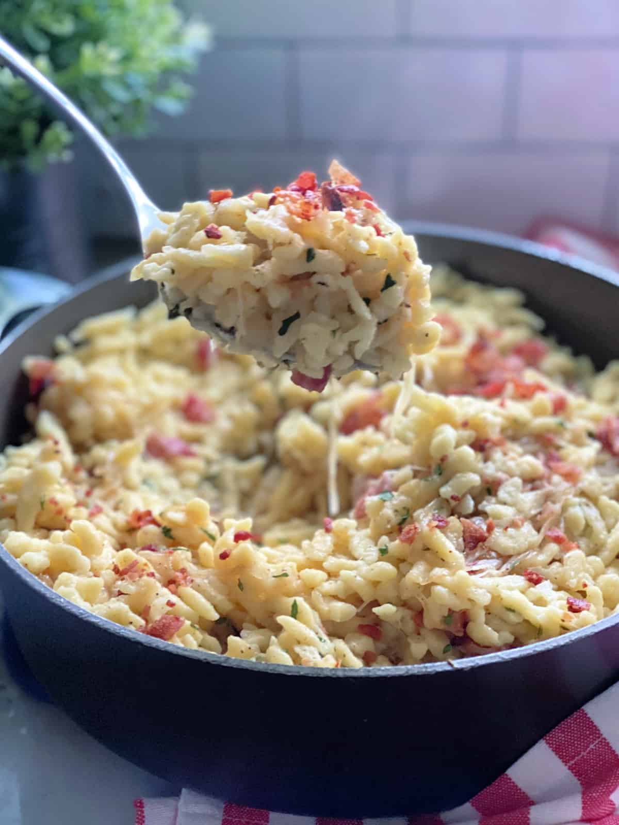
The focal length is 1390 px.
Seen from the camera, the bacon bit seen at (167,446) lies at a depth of 23 inches.
